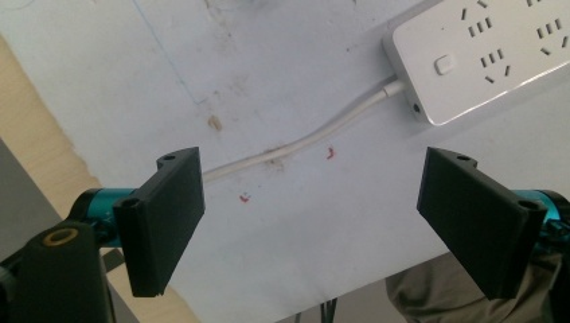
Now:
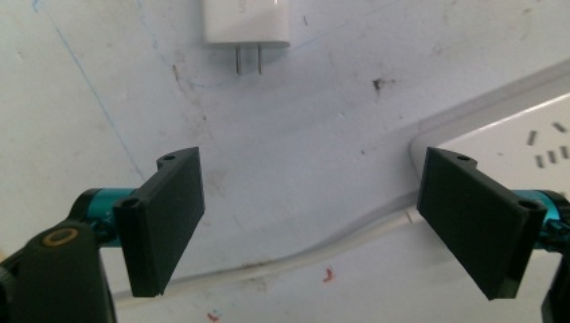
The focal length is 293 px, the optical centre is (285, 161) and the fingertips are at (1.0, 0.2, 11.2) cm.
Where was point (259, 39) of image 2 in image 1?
out of view
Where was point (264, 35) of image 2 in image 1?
out of view
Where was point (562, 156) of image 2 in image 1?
[487, 26]
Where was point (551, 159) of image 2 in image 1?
[479, 29]
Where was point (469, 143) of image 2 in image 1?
[420, 22]
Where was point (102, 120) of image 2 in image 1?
[154, 45]
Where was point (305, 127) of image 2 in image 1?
[304, 34]
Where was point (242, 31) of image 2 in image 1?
out of view
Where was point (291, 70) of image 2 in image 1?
out of view
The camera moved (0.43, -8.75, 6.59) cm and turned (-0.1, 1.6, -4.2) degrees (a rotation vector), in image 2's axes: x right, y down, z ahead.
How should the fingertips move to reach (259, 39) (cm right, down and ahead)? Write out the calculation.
In image 1: out of view, so can't triangulate
Depth ≈ 15.3 cm
Right of the camera = (x - centre x) * depth / focal length = (259 - 285) * 15.3 / 293 = -1.4 cm
Down from the camera = (y - centre y) * depth / focal length = (39 - 161) * 15.3 / 293 = -6.4 cm
From the fingertips = (right, down, depth) - fingertips = (-1.4, -6.4, 15.3) - (1.0, 0.2, 11.2) = (-2.4, -6.6, 4.1) cm
Between the fingers? no
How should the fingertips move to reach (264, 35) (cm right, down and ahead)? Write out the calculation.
In image 1: out of view, so can't triangulate
Depth ≈ 15.2 cm
Right of the camera = (x - centre x) * depth / focal length = (264 - 285) * 15.2 / 293 = -1.1 cm
Down from the camera = (y - centre y) * depth / focal length = (35 - 161) * 15.2 / 293 = -6.5 cm
From the fingertips = (right, down, depth) - fingertips = (-1.1, -6.5, 15.2) - (1.0, 0.2, 11.2) = (-2.1, -6.7, 4.0) cm
Between the fingers? no
